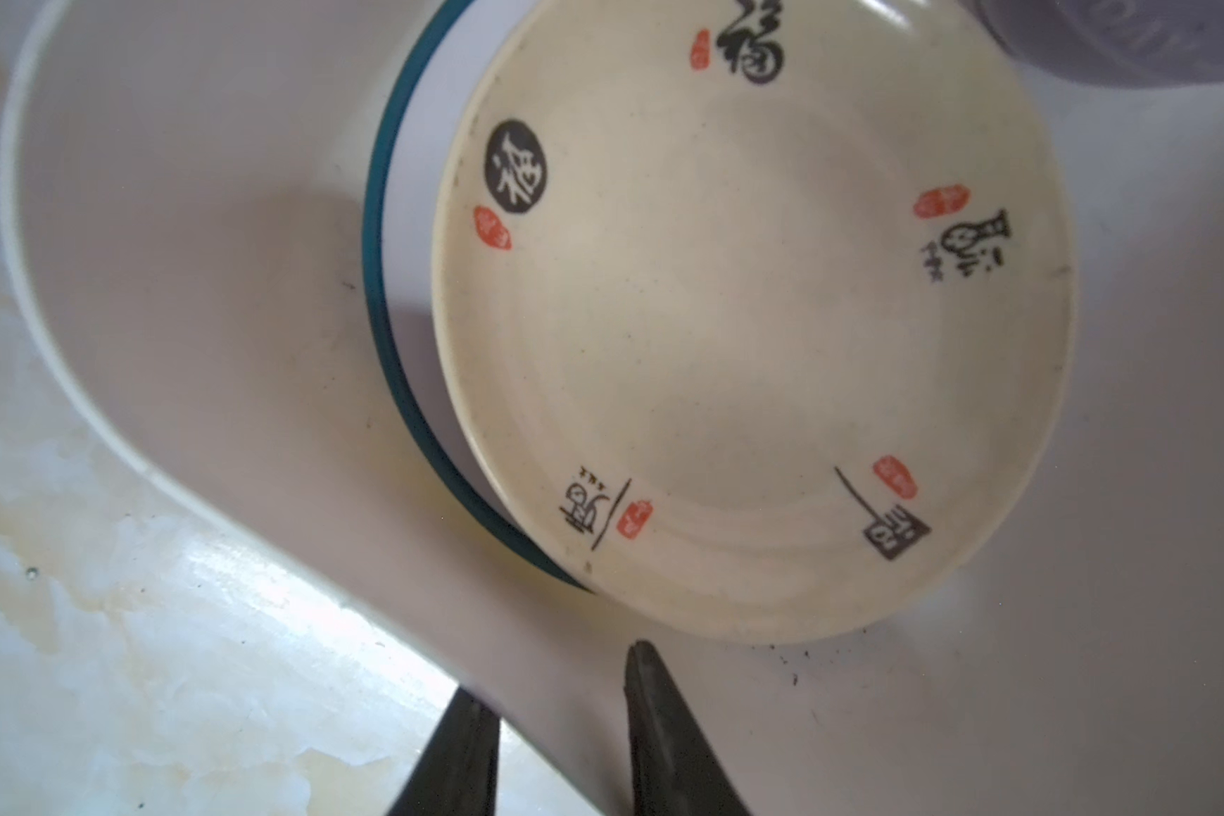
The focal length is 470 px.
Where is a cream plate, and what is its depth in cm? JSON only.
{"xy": [753, 256], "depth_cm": 12.7}
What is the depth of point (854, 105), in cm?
12.1
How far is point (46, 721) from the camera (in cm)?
14.9
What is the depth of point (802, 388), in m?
0.128
